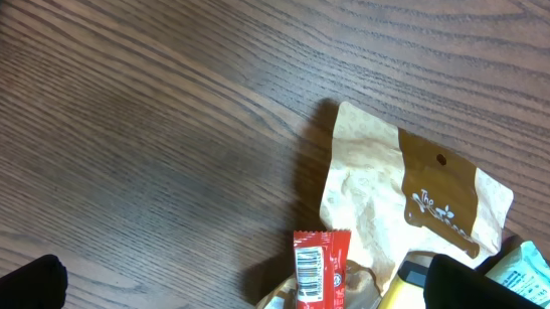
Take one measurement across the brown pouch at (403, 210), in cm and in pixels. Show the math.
True size ≈ 9.3 cm
Opposite edges: (374, 275), (435, 144)
Size in pixels = sqrt((435 - 374)^2 + (275 - 144)^2) = 145 px
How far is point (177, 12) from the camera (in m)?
0.200
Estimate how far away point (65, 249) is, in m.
0.233
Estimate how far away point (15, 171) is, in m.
0.220
